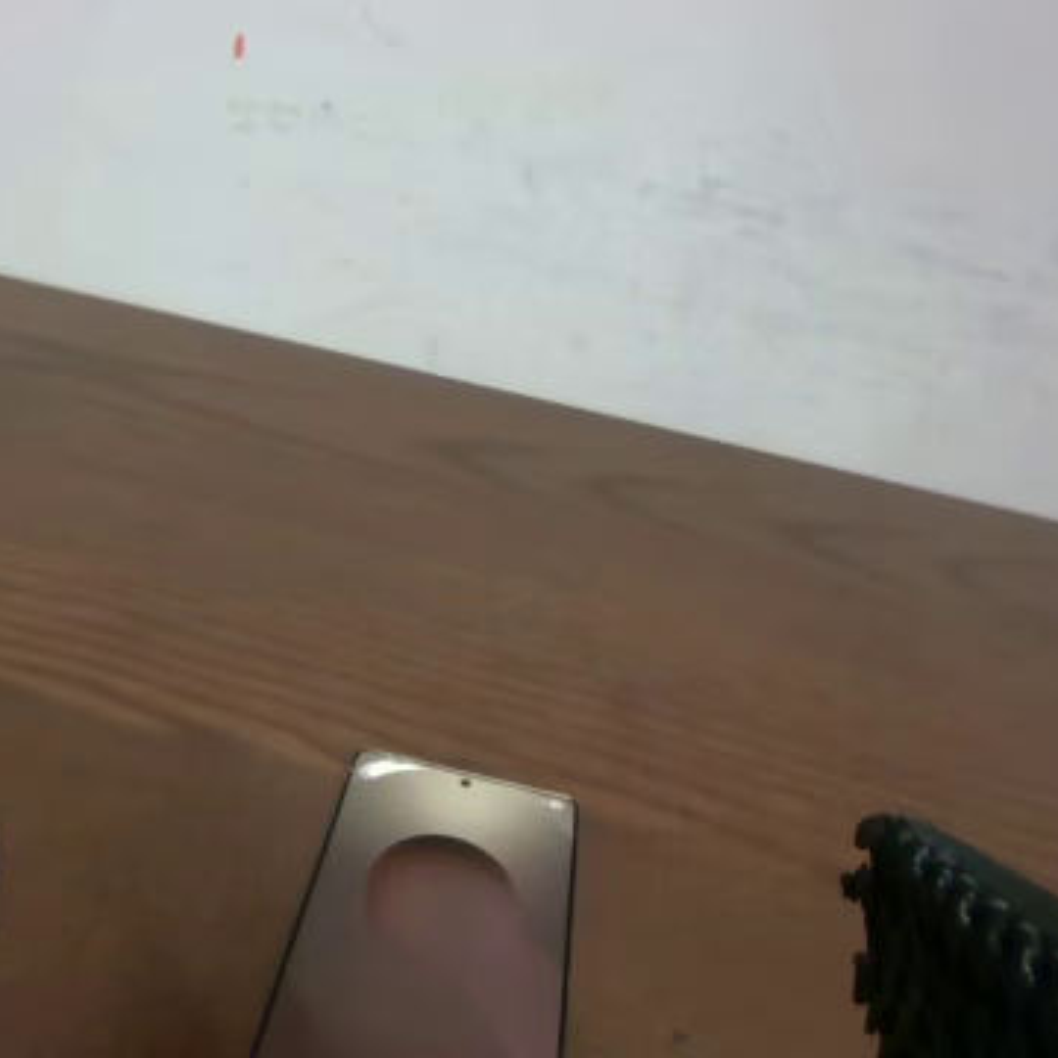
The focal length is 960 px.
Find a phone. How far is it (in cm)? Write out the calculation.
Location: (421, 974)
Opposite edges: (304, 904), (568, 920)
Size in the image = sqrt((568 - 304)^2 + (920 - 904)^2) = 264 px
True size ≈ 8.0 cm
Depth = focal length * true size / size in the image = 960 * 8.0 / 264 = 29.1 cm
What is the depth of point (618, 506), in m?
0.518
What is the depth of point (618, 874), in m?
0.308
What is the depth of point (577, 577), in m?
0.453
